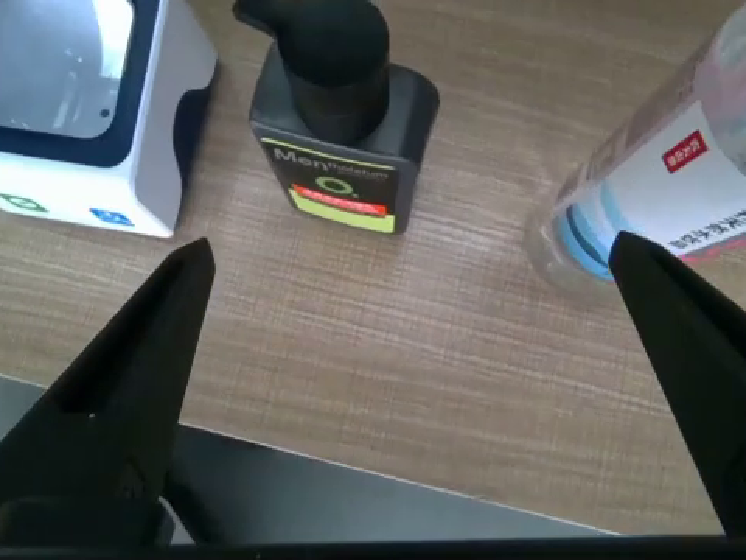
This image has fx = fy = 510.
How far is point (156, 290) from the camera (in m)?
0.10
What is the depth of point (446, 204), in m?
0.27
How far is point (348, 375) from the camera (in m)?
0.26
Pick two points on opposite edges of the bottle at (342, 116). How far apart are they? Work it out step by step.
Physical size ≈ 6.4 cm
Edge pixels: (250, 116), (434, 116)
Size in the image = 434 - 250 = 184 px
